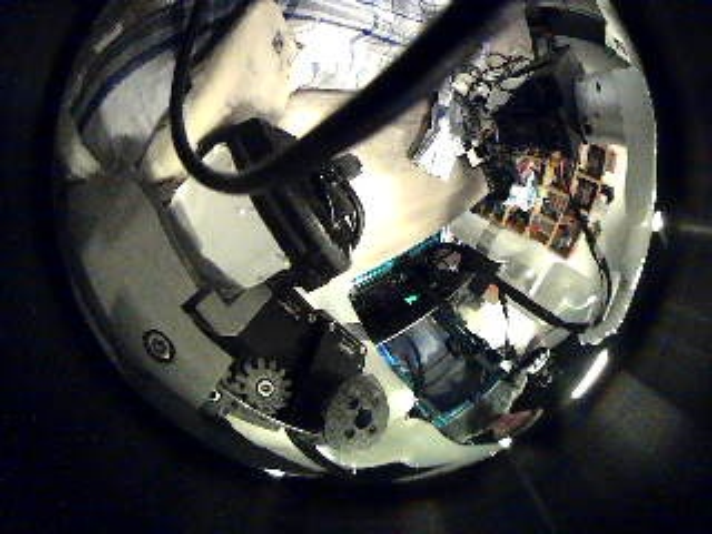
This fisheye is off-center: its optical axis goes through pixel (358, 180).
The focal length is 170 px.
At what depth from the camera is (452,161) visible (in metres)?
0.26

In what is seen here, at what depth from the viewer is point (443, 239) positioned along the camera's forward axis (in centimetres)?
50.8

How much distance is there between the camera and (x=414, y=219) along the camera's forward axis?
0.910 feet

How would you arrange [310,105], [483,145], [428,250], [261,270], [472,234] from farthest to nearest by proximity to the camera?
[428,250] → [472,234] → [483,145] → [261,270] → [310,105]

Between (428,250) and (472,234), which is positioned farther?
(428,250)

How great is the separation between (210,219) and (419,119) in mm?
279

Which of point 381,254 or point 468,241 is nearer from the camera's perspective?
point 381,254

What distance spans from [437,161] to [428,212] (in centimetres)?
10.1

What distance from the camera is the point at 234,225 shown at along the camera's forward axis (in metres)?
0.15

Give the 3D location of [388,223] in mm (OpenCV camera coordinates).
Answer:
(45, 67, 251)

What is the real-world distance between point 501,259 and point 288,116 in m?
0.55

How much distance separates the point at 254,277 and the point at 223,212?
3.97 inches

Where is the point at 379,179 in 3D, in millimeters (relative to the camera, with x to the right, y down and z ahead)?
(26, -1, 216)

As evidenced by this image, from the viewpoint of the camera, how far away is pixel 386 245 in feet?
0.88

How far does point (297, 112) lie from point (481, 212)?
9.253 ft

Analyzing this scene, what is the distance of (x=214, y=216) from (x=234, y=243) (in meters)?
0.04

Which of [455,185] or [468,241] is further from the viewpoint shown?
[468,241]

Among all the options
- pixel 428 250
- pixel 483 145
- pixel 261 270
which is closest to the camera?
pixel 261 270

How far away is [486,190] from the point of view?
0.39m

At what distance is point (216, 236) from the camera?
0.470 ft

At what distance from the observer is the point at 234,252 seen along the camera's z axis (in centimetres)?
15.8

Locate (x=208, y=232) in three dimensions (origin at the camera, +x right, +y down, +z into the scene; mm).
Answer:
(-163, 57, 137)

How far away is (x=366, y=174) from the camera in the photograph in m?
0.20
